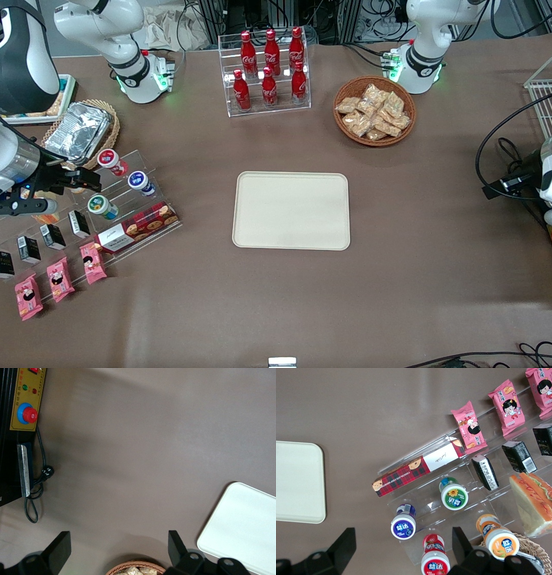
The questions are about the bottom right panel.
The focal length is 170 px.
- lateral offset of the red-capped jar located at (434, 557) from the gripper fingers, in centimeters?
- Right 4.3 centimeters
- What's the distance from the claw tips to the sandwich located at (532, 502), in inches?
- 10.0 inches
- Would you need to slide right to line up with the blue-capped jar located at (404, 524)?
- No
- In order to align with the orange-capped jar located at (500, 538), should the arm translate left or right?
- Right
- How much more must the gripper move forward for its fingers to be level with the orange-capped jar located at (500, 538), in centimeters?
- 12.8 centimeters
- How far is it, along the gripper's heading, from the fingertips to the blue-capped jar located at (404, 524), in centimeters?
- 19.6 centimeters
